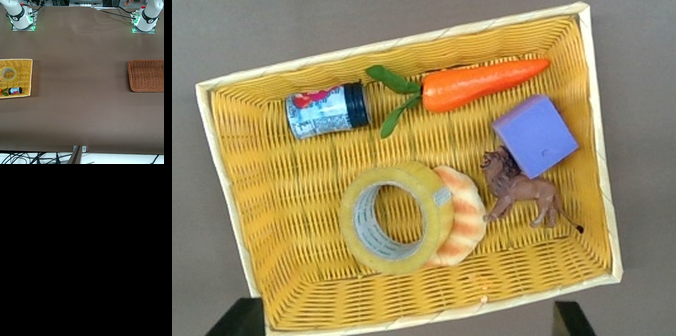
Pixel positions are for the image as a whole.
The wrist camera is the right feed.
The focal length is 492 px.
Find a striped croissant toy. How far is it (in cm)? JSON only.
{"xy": [468, 214], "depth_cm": 52.6}
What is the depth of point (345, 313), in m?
0.533
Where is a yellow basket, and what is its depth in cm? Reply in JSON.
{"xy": [392, 50], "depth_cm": 47.8}
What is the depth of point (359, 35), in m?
0.533
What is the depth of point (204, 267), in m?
0.564
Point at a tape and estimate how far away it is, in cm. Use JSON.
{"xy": [396, 263], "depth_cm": 49.8}
